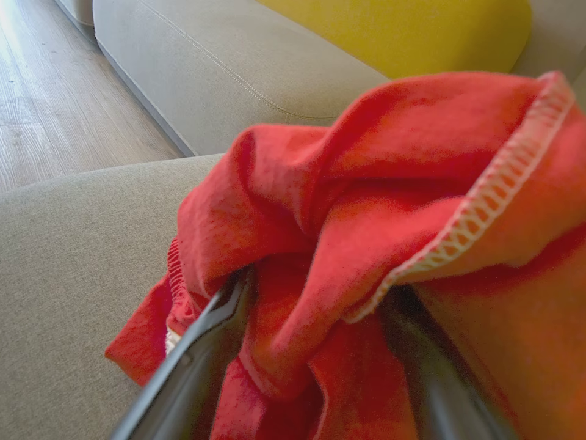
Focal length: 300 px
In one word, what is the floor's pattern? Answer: Woodgrain
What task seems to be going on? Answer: The gripper is picking up or handling a piece of red fabric on the sofa.
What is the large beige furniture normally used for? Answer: Sitting or lounging
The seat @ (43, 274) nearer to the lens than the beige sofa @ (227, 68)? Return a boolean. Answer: True
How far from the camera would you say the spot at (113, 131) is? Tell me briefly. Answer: 86.3 cm.
